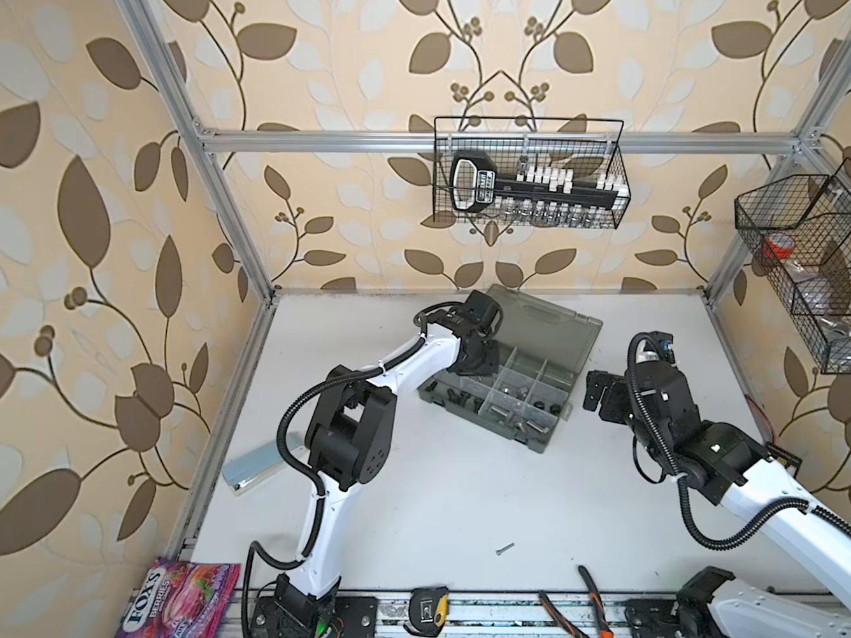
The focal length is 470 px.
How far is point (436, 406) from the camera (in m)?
1.006
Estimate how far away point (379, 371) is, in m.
0.591
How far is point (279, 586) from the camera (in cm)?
66.3
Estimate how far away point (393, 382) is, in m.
0.588
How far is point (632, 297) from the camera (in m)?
1.219
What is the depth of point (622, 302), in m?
1.223
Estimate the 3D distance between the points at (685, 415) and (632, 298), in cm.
69.7
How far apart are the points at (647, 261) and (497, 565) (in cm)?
80.4
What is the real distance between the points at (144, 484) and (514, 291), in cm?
89.2
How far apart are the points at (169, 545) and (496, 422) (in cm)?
66.6
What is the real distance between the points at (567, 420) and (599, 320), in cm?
32.1
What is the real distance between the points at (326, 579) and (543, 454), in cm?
46.7
